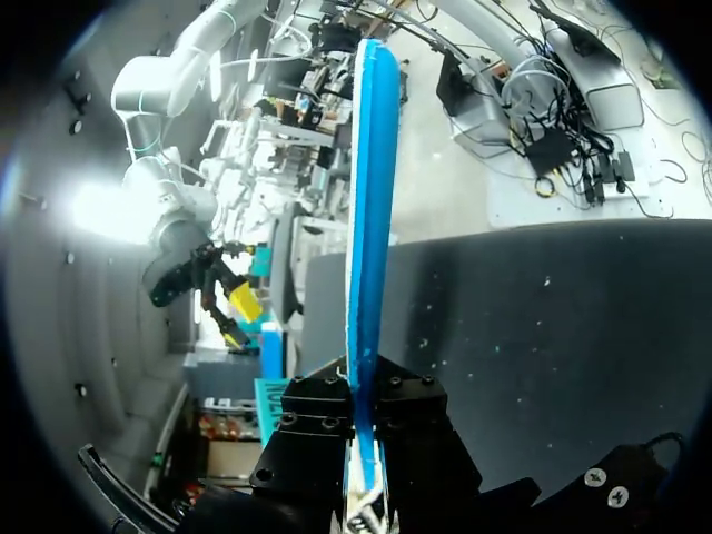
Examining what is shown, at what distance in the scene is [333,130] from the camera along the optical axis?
1.932m

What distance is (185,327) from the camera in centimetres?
423.5

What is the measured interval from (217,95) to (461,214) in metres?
4.933

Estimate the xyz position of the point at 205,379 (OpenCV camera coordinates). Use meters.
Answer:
(-1.250, 0.850, 1.428)

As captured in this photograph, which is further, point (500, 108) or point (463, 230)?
point (463, 230)

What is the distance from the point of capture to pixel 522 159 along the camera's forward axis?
0.686 metres

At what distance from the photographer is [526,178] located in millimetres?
680

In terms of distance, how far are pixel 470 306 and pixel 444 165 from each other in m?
1.285

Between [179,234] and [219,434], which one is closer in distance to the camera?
[179,234]

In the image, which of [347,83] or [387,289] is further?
[347,83]

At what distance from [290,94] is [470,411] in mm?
2453

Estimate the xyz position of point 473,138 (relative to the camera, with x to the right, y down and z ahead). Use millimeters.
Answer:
(429, -520, 727)

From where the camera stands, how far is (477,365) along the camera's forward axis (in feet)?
0.559

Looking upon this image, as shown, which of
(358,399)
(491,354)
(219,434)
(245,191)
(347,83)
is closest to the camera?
(358,399)

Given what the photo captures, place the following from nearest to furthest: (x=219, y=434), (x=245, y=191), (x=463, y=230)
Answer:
(x=463, y=230), (x=245, y=191), (x=219, y=434)

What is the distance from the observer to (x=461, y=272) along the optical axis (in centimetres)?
20.2

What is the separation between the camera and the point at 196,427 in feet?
9.539

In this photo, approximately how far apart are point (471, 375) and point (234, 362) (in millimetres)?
1863

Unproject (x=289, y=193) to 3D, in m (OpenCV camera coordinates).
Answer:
(-1.333, -1.483, 4.031)

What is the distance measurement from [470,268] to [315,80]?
90.38 inches

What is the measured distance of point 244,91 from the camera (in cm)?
377.8

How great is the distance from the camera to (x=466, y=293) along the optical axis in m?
0.194

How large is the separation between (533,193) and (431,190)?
0.720 m
